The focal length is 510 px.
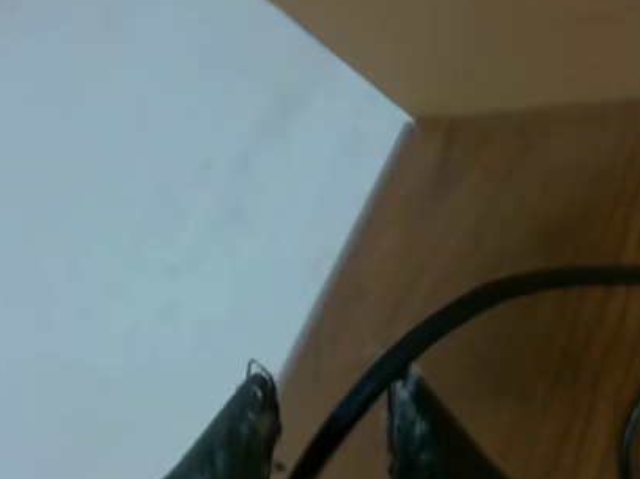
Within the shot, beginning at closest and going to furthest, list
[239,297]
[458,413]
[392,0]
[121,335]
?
[458,413] < [392,0] < [121,335] < [239,297]

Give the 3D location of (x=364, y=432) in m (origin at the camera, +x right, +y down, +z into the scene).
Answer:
(0.031, 0.137, 0.361)

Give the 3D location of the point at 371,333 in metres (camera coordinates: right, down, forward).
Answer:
(0.041, 0.074, 0.402)

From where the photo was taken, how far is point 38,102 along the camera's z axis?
364 millimetres

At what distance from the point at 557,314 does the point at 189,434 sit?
0.33 meters

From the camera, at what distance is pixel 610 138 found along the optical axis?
1.068 ft

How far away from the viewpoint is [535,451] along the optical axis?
10.58 inches

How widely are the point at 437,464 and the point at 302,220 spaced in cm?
42.4

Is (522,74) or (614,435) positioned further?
(522,74)

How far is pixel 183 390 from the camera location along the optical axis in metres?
0.44

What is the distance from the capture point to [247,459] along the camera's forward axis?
0.07m

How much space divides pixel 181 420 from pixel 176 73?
0.30 meters

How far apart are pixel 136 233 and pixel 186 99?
0.12 metres

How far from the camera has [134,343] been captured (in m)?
0.42

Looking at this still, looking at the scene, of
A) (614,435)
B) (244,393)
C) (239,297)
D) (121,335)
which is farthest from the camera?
(239,297)

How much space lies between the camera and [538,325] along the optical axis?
11.86 inches

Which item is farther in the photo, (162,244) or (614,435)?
(162,244)

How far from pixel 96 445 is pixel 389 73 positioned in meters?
0.40

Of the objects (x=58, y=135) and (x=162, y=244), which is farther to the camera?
(x=162, y=244)

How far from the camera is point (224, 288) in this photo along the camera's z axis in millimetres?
451

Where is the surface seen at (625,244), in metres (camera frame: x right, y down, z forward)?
(0.172, 0.003, 0.286)

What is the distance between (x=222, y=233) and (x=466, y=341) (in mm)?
224

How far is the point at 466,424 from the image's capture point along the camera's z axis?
0.31 meters
